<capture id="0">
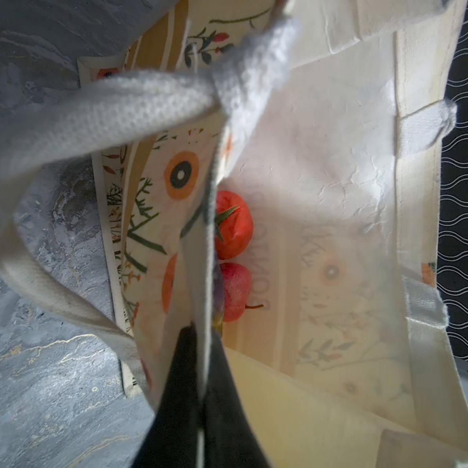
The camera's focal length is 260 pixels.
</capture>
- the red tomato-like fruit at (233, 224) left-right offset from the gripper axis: right by 3 centimetres
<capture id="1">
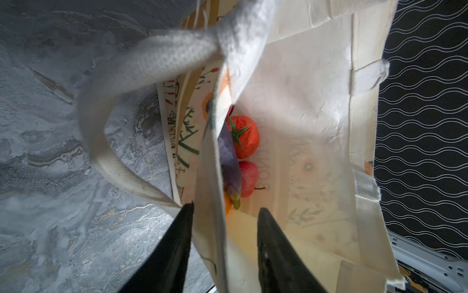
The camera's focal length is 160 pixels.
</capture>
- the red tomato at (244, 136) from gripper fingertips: 19 centimetres
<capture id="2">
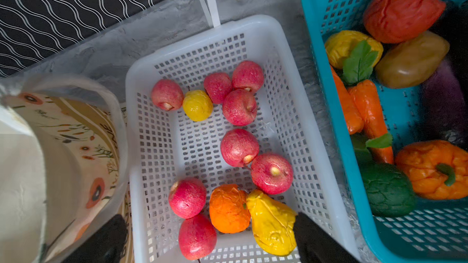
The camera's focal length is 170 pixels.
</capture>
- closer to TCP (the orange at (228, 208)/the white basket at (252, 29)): the orange
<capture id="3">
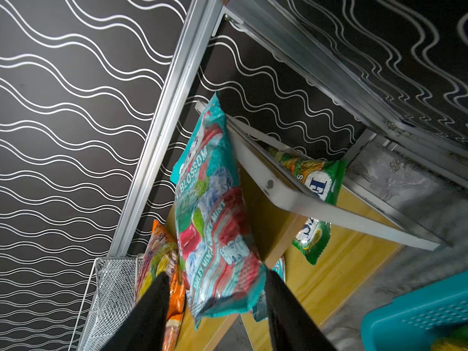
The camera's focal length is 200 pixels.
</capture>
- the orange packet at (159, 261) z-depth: 23 centimetres
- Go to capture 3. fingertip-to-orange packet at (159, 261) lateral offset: left by 7 centimetres
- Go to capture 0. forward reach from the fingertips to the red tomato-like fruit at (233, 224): 18 centimetres
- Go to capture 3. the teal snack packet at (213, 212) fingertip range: 4 centimetres
